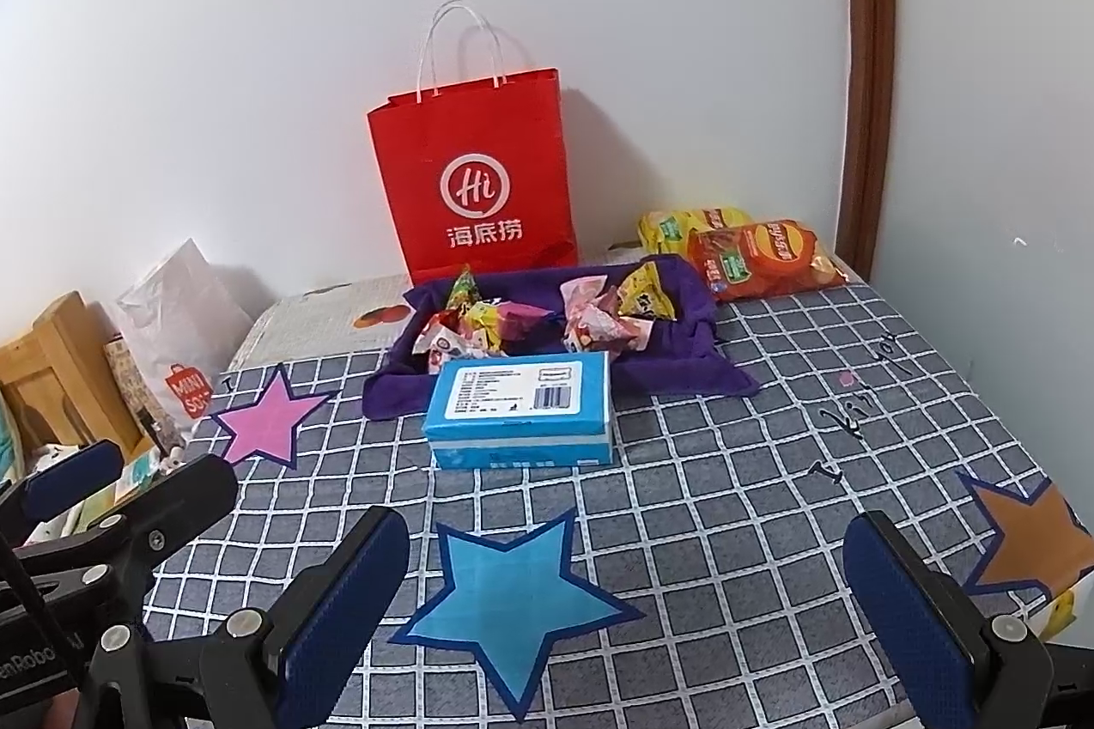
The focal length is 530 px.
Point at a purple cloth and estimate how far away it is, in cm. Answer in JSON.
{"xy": [681, 361], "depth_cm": 49.3}
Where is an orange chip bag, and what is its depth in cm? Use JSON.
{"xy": [776, 257], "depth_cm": 63.5}
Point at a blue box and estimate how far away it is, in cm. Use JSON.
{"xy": [509, 412], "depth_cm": 42.0}
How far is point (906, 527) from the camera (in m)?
0.364
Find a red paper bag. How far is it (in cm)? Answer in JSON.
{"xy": [471, 160], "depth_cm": 57.0}
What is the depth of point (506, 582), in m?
0.354
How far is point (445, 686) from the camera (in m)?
0.286
